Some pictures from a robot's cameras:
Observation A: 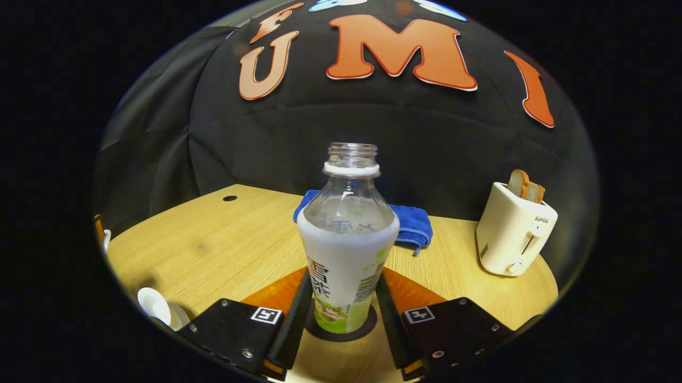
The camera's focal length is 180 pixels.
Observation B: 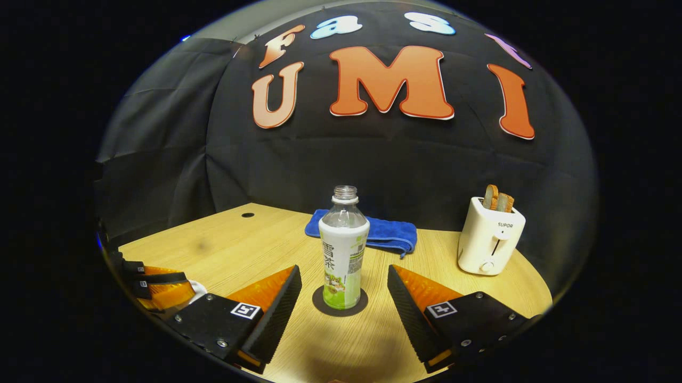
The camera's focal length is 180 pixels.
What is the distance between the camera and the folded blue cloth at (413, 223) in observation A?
Around 30.3 centimetres.

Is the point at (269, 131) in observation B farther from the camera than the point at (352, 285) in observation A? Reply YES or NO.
YES.

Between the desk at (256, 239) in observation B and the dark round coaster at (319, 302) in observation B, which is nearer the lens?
The dark round coaster.

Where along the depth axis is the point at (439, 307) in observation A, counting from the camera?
Around 6.4 centimetres.

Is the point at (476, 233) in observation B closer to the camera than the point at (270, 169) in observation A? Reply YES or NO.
YES.

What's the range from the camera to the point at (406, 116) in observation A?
Around 30.8 centimetres.

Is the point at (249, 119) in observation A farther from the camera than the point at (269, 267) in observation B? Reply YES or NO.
YES.

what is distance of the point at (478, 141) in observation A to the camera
Around 26.4 centimetres.

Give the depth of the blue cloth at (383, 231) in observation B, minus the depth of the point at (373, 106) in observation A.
9.0 centimetres.

